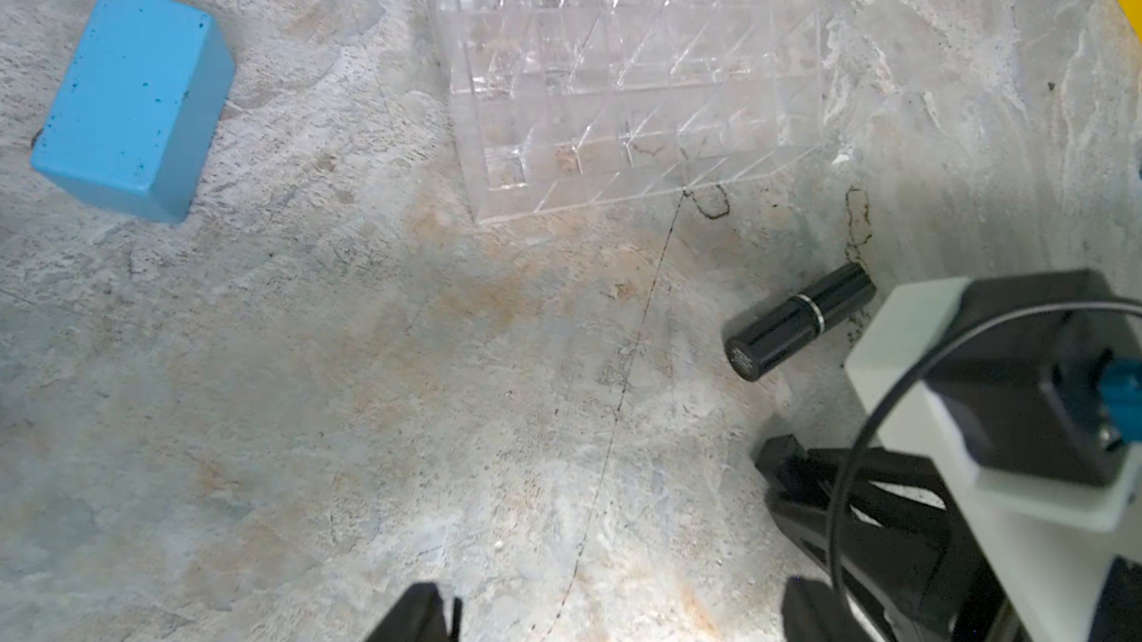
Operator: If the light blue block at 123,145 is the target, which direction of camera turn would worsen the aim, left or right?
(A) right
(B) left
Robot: A
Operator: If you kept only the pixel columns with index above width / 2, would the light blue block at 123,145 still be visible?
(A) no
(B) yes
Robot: A
